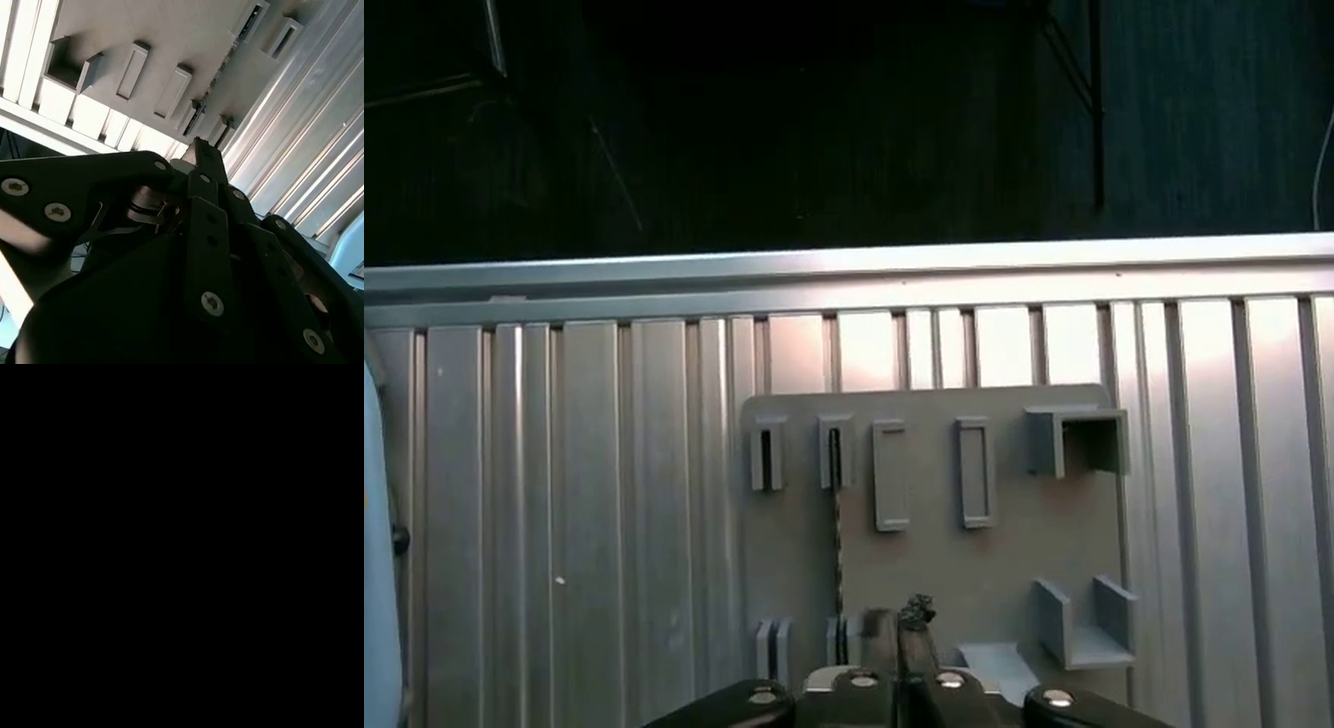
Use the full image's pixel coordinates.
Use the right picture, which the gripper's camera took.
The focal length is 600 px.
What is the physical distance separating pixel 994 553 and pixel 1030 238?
88.4 centimetres

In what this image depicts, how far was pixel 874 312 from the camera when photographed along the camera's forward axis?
1.136ft

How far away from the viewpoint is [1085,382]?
1.132 feet

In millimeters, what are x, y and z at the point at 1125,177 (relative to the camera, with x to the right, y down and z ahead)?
(517, -360, 1105)

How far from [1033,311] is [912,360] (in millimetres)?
78

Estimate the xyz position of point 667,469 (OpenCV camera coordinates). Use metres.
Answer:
(-0.101, 0.055, 0.340)

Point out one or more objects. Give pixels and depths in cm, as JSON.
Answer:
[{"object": "tray", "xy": [1001, 560], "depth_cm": 33.3}, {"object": "ram", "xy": [835, 533], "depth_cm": 32.6}]

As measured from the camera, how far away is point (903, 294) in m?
0.347

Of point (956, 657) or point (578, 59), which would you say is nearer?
point (956, 657)

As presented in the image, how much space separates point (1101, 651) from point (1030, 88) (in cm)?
110.4

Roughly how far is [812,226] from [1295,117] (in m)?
0.921

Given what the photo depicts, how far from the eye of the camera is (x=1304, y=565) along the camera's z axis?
34.1cm

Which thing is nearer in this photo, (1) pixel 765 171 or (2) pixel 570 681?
(2) pixel 570 681

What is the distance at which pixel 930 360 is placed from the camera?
34.5 cm

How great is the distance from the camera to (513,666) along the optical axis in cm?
33.5

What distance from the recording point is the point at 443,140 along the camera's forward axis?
1.133 meters

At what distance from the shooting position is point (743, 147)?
113.4 cm
